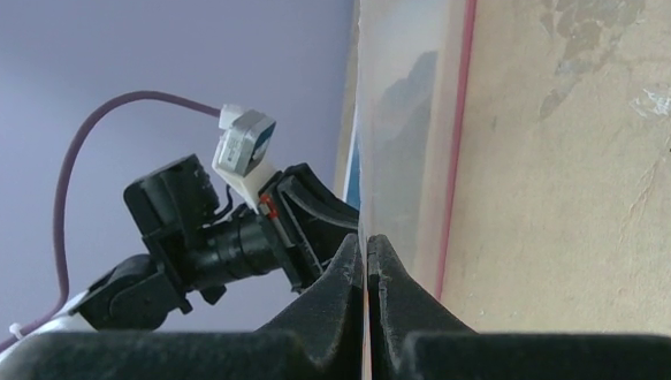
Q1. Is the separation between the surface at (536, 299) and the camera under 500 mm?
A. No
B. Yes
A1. B

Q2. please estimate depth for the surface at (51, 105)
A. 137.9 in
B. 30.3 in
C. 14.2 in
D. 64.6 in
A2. B

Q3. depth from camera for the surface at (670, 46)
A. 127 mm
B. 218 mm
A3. B

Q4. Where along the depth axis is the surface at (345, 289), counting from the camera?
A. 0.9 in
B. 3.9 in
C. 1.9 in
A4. B

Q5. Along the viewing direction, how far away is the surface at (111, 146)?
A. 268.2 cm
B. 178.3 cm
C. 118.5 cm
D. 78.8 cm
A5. D

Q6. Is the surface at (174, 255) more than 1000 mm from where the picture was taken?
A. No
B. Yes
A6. A

